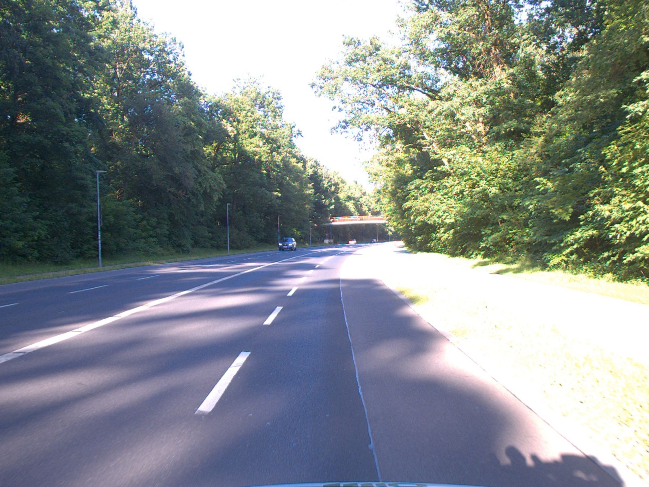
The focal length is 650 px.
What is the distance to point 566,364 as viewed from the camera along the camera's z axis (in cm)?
783

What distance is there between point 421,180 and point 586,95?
33.1 metres

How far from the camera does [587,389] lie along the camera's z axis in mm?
6662

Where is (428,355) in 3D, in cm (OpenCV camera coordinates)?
(142, 146, 892)

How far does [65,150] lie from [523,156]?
78.7 ft

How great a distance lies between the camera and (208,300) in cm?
1659

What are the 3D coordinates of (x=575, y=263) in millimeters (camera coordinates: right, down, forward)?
(8890, 676, 23018)

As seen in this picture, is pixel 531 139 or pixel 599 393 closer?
pixel 599 393

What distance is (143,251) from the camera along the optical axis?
170 feet

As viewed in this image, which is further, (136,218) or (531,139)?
(136,218)

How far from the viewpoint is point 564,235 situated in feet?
78.8

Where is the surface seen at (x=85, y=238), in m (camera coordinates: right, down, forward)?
(-14.98, -0.28, 41.40)

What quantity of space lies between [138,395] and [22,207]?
29306mm

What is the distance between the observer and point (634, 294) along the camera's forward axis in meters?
15.9

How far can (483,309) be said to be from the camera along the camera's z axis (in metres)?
13.4

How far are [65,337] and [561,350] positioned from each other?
286 inches

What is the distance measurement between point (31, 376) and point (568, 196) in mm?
18522

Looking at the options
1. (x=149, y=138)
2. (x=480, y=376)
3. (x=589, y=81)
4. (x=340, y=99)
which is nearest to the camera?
(x=480, y=376)

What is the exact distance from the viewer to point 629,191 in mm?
17805

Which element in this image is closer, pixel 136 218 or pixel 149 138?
pixel 136 218

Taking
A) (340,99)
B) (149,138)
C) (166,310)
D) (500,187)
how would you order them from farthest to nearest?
(149,138)
(340,99)
(500,187)
(166,310)

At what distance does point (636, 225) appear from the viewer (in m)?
16.8

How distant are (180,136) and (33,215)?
19579mm
